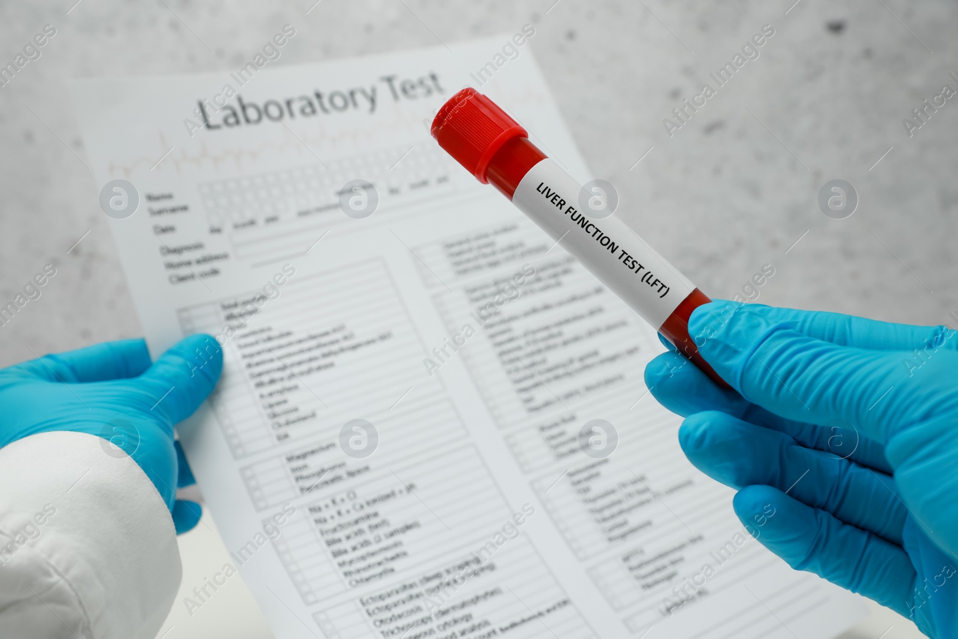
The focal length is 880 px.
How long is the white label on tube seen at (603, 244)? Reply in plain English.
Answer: Approximately 5.2 cm.
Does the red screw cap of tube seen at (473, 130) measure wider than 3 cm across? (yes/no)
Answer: No.
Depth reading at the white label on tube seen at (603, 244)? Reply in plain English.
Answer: Close to 22.6 cm.
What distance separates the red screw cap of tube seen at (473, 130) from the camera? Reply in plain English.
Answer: About 23.2 cm from the camera.
